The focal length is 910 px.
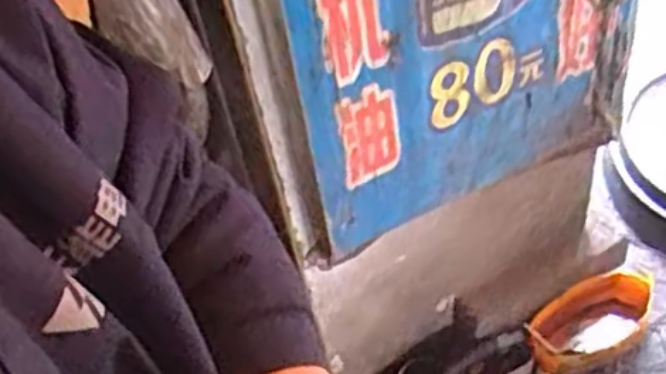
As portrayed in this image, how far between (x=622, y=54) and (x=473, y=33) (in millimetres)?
259

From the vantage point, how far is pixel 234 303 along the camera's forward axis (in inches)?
14.57

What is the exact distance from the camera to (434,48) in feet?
3.322

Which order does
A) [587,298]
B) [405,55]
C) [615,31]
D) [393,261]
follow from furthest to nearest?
[587,298] > [393,261] > [615,31] > [405,55]

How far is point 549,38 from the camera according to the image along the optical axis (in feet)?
3.563

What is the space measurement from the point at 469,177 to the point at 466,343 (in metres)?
0.372

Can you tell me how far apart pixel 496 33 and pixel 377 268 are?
40.6 cm

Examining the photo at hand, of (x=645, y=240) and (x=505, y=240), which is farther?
(x=645, y=240)

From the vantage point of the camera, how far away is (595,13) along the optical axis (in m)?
1.091

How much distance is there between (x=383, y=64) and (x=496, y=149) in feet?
0.878

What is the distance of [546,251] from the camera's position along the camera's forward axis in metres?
1.416

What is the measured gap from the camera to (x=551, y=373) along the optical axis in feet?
4.937

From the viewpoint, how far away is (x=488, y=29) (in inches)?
40.65

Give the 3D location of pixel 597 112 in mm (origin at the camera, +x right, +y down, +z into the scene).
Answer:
(363, -102, 1229)

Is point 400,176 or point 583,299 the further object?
point 583,299

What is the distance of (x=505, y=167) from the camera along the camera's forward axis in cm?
120.7

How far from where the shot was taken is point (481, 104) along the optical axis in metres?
1.117

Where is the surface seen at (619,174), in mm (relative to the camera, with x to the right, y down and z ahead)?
(522, -22, 1622)

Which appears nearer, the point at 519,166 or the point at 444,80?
the point at 444,80

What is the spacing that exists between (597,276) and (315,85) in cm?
77.9

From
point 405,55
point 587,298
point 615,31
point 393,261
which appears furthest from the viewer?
point 587,298

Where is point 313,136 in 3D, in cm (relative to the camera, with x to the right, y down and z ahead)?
(-2.1, -5.6, 101.8)
